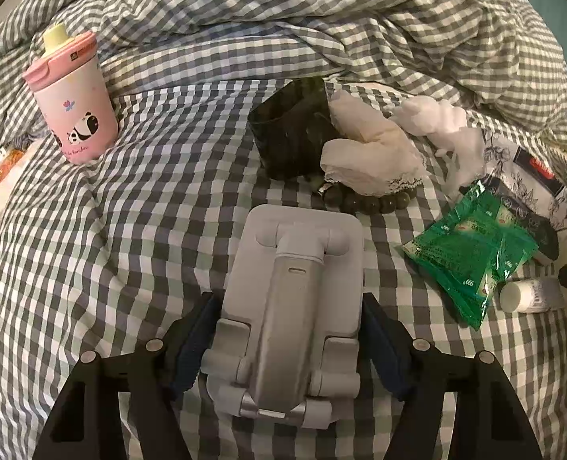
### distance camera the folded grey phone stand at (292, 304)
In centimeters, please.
9.2 centimeters.

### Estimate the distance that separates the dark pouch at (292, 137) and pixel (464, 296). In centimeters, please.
13.5 centimeters.

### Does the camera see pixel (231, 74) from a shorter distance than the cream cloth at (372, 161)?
No.

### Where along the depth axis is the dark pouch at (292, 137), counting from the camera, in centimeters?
13.7 centimeters.

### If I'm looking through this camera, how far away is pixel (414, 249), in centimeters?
13.0 centimeters.

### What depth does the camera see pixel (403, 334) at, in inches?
3.1 inches.

